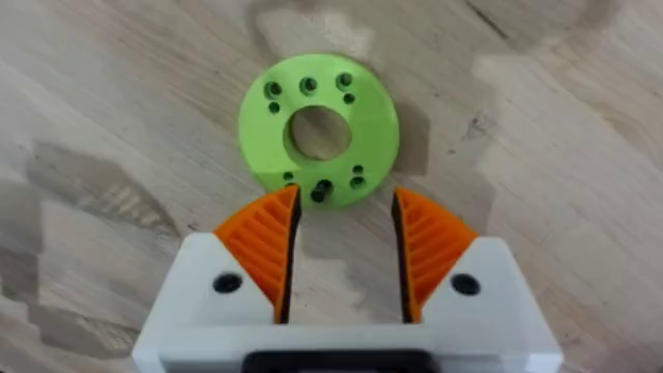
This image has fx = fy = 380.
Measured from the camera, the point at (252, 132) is 21 centimeters away.
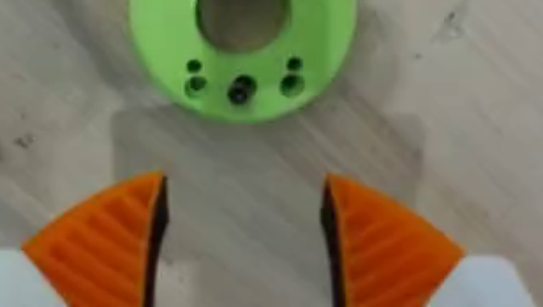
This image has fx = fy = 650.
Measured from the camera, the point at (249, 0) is 26 centimeters away.
